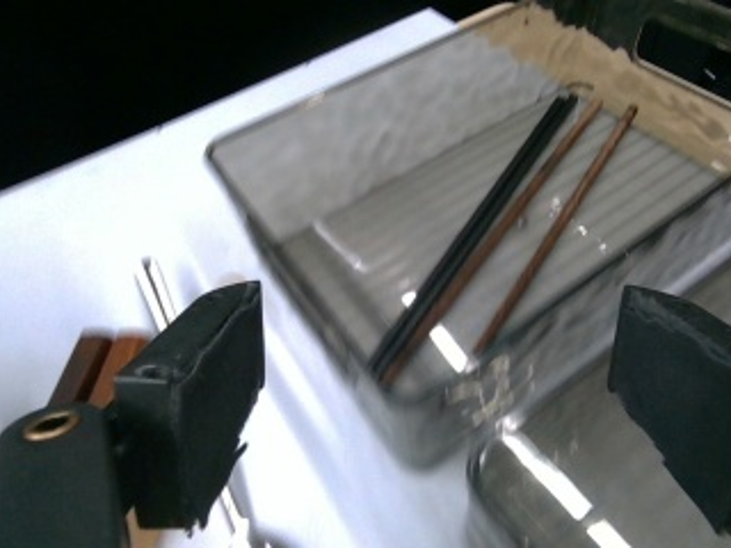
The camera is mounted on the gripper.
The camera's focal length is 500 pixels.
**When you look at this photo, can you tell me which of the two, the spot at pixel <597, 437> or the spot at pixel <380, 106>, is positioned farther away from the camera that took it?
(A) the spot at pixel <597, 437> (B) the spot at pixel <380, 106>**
(B) the spot at pixel <380, 106>

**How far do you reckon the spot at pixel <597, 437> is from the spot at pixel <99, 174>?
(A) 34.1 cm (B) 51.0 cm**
(A) 34.1 cm

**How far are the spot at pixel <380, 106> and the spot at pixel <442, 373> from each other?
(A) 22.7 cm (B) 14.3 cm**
(B) 14.3 cm

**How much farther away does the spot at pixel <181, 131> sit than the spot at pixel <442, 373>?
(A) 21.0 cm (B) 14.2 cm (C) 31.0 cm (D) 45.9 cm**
(B) 14.2 cm

